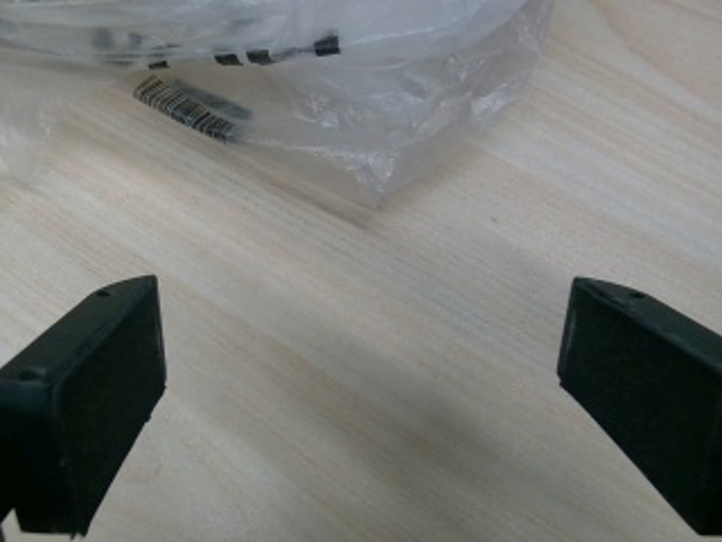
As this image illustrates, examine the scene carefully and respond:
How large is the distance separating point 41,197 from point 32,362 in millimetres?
111

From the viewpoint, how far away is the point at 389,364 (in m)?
0.138

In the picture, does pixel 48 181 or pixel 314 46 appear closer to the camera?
pixel 314 46

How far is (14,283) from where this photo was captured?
0.142 meters

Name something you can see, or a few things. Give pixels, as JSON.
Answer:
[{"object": "bag", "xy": [294, 68]}]

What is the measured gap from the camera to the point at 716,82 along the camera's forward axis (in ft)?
0.519

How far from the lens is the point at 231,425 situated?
133 mm

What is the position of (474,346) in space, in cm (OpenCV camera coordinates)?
(3.1, 2.1, 13.9)

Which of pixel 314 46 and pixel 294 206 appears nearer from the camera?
pixel 314 46

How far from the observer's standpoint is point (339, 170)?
0.489ft

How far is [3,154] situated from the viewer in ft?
0.496

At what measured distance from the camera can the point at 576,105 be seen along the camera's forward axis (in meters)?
0.156

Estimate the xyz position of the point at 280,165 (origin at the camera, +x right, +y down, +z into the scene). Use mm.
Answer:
(-25, -33, 151)

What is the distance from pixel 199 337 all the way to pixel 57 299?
46mm

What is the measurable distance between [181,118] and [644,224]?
0.464 ft

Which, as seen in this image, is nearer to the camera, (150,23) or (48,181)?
(150,23)

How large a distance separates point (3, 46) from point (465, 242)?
166 mm

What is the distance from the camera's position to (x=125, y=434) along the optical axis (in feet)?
0.253
